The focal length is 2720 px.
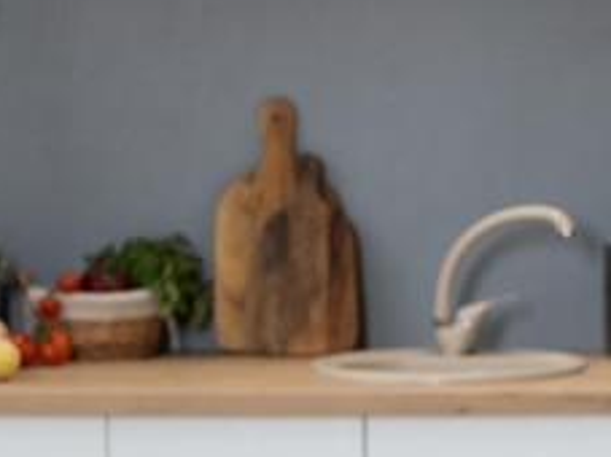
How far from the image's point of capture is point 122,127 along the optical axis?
226 inches

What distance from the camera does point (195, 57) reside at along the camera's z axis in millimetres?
5742

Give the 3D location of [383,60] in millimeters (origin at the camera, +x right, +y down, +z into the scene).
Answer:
(163, -352, 5718)

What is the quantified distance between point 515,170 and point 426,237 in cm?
23

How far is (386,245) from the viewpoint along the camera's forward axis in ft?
18.8

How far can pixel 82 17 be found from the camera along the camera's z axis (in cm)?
575

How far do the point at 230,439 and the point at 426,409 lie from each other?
0.37m

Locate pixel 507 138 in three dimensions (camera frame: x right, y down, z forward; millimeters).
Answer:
(422, -188, 5706)

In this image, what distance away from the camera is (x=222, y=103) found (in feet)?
18.8

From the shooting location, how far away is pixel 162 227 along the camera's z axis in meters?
5.76

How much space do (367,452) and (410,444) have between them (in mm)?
81

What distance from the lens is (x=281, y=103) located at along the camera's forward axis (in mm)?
5698

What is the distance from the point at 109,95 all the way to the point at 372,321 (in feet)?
2.41

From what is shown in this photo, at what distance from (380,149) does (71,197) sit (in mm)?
663

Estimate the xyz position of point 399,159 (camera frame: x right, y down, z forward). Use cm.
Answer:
(20, -14, 572)

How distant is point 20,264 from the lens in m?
5.75

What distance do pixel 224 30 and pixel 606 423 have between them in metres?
1.28

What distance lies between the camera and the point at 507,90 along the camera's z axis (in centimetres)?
570
